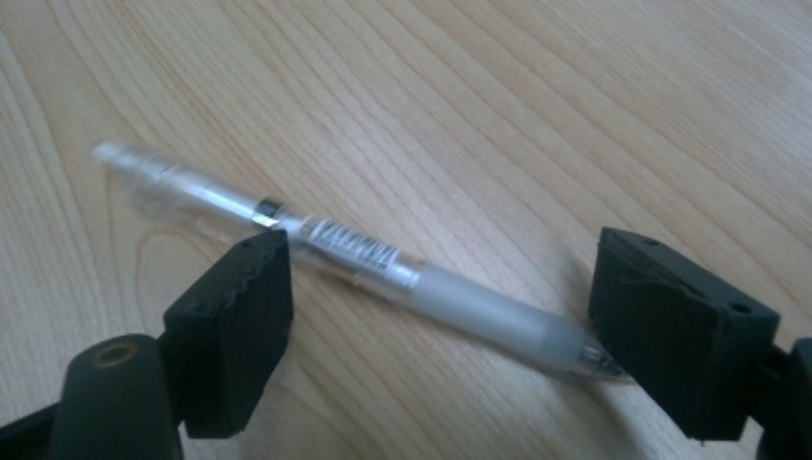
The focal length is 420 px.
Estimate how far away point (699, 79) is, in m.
0.13
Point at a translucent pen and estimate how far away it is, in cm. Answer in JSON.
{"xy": [177, 192], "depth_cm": 12.0}
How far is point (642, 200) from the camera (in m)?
0.11
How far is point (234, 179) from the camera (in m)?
0.12
